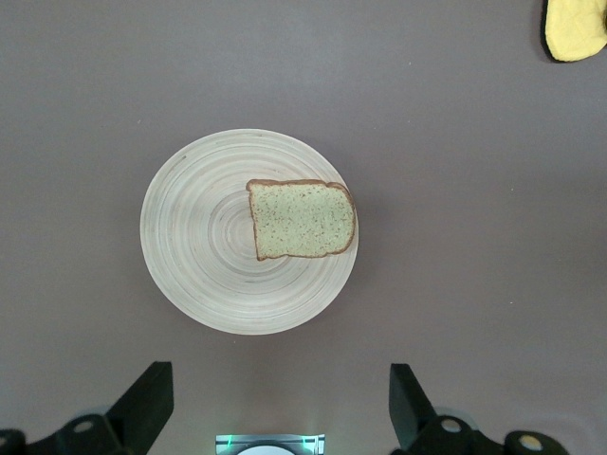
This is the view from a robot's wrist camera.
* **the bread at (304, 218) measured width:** 5.6 inches
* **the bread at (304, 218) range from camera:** 19.7 inches
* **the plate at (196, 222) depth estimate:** 20.6 inches
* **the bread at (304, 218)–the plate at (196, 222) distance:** 6.1 inches
